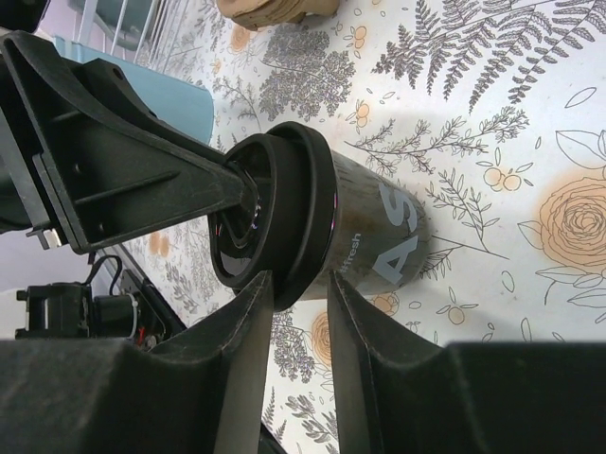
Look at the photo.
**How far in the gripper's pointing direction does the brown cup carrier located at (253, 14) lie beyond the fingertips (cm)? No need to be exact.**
Approx. 21 centimetres.

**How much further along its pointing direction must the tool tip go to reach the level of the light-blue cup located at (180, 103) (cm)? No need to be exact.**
Roughly 29 centimetres ahead of the tips.

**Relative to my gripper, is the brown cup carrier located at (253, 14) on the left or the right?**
Should be left.

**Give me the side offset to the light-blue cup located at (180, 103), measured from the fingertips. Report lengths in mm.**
Roughly 135 millimetres to the left.

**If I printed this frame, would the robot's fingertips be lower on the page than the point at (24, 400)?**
No.

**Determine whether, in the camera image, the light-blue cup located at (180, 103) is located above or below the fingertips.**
The light-blue cup located at (180, 103) appears above the fingertips in the camera image.

